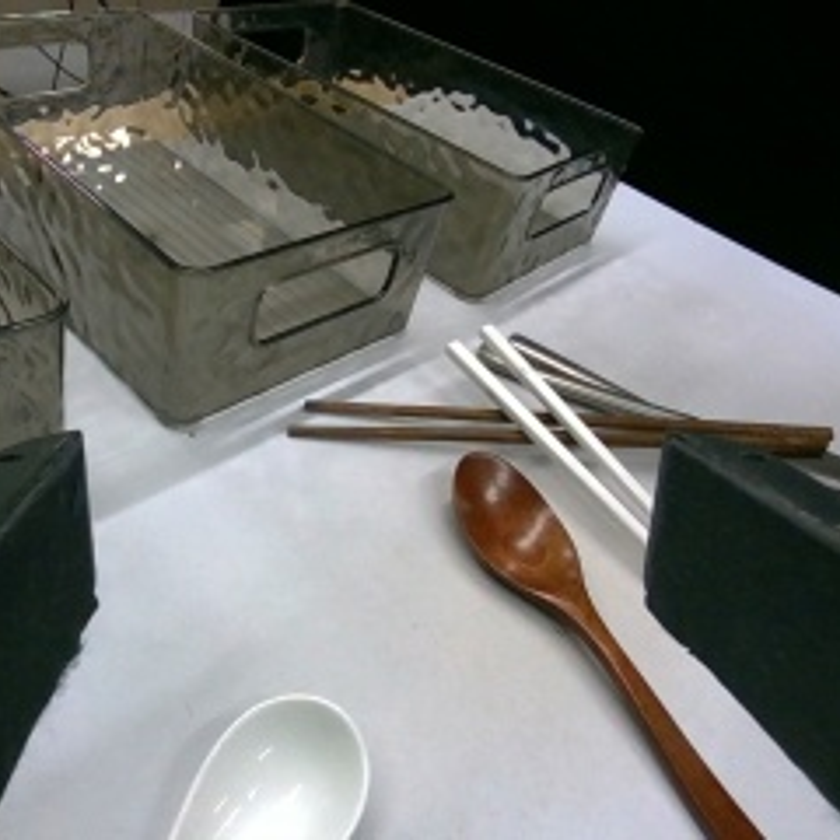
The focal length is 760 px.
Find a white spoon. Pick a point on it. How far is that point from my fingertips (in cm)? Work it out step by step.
Where the fingertips would meet: pixel (375, 471), depth ≈ 11.4 cm
White spoon: pixel (278, 789), depth ≈ 20.2 cm
Ahead = object depth - fingertip depth = 20.2 - 11.4 = 8.8 cm
Right of the fingertips ≈ -1.8 cm
Down from the fingertips ≈ 9.1 cm
Straight-line distance = √(ahead² + right² + down²) = √(8.8² + (-1.8)² + 9.1²) = 12.8 cm
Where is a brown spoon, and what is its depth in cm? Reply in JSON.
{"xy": [519, 540], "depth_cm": 27.7}
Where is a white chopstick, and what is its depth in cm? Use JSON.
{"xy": [516, 411], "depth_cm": 34.0}
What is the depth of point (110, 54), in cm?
46.8
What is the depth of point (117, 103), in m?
0.488
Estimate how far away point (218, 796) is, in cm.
19.9
